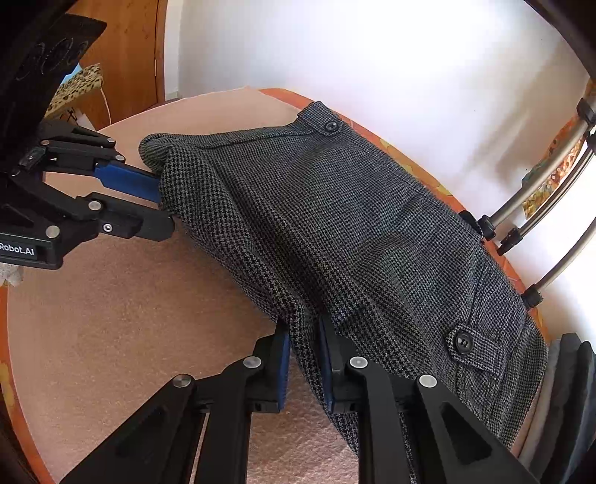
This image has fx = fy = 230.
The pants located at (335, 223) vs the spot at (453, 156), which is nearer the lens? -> the pants located at (335, 223)
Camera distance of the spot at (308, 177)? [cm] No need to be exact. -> 19 centimetres
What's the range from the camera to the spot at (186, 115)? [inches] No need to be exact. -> 11 inches
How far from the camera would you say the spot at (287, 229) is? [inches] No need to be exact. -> 5 inches
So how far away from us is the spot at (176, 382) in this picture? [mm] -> 60 millimetres
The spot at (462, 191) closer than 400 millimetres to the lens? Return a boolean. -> true
